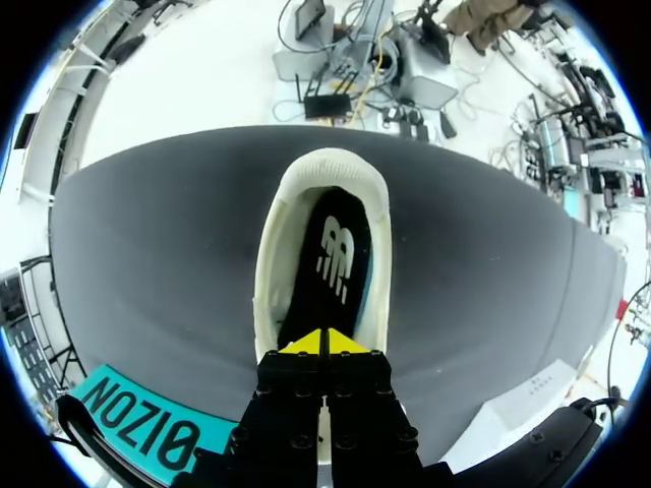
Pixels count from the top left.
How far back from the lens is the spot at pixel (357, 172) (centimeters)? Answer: About 9.3 centimeters.
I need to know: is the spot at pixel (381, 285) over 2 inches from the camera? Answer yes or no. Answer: Yes.
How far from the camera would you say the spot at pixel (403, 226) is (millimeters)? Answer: About 198 millimeters.
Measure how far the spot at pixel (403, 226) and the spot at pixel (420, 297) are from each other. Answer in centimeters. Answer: About 7.8 centimeters.
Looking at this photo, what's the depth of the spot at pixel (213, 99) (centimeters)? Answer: About 82.7 centimeters.
